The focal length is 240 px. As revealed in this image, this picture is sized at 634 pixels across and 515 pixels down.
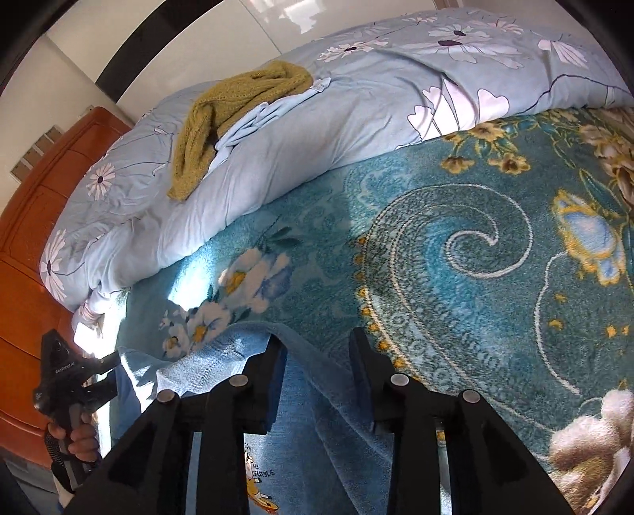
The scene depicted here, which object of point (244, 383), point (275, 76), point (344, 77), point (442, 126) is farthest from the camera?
point (275, 76)

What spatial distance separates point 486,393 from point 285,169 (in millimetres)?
267

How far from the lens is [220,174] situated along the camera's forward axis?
0.926 ft

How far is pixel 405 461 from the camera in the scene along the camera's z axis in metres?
0.045

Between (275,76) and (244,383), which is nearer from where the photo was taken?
(244,383)

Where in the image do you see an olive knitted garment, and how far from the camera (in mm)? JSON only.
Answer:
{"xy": [222, 107], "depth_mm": 275}

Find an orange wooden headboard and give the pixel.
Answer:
(28, 238)

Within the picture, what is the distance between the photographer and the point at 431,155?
196mm

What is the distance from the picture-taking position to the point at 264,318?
208 mm

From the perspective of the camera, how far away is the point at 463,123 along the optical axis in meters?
0.181

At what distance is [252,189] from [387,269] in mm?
178

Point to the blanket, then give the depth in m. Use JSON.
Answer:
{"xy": [456, 258], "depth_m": 0.150}

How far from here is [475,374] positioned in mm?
112

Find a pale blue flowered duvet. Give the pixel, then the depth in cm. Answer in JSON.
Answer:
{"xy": [317, 131], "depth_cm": 23.5}

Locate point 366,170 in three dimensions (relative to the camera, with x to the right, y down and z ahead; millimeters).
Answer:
(51, -103, 227)

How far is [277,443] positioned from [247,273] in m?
0.166

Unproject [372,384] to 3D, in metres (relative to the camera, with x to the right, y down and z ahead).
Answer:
(0.020, 0.040, 0.079)

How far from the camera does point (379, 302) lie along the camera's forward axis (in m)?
0.165

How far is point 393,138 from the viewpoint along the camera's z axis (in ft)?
0.696

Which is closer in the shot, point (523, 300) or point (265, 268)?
point (523, 300)

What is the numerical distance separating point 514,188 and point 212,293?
32.1 cm
